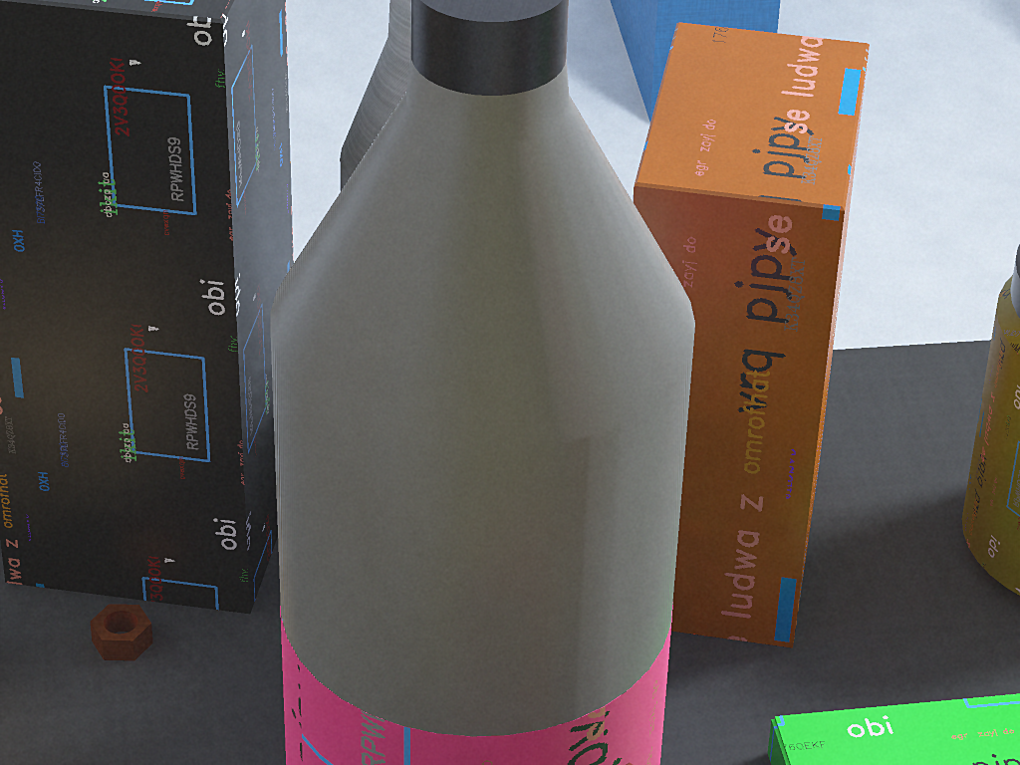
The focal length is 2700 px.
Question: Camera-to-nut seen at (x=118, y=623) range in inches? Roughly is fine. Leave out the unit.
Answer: 32

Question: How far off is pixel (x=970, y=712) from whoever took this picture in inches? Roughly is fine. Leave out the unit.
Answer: 31

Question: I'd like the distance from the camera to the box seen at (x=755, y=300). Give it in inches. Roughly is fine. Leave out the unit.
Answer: 29

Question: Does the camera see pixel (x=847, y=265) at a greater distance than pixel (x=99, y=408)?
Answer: yes

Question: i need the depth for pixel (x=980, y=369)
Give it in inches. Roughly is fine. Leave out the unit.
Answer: 37

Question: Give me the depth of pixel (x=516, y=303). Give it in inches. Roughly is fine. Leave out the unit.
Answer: 20

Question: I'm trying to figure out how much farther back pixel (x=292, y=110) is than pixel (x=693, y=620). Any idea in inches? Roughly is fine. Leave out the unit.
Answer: 71

